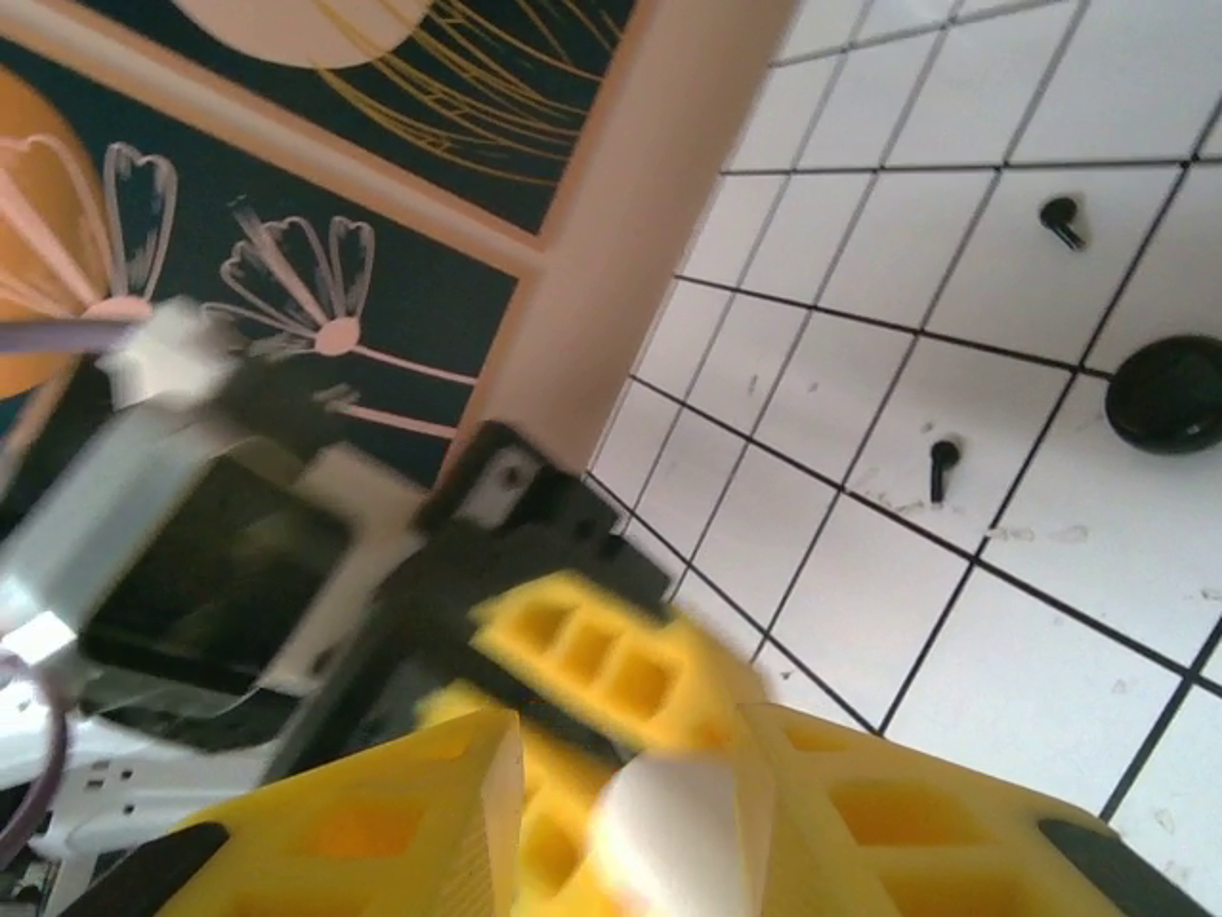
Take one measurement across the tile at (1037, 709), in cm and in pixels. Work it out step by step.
True size: about 9.2 cm
Edges: (930, 651), (1129, 760)
Apparent size = sqrt((1129 - 930)^2 + (760 - 651)^2) = 227 px
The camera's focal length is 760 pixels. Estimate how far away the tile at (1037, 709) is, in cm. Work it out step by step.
Distance = focal length * true size / apparent size = 760 * 9.2 / 227 = 30.8 cm
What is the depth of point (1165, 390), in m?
0.294
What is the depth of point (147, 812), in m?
0.396
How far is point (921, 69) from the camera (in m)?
0.498
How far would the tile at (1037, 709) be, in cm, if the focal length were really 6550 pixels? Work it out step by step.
Distance = focal length * true size / apparent size = 6550 * 9.2 / 227 = 265.5 cm
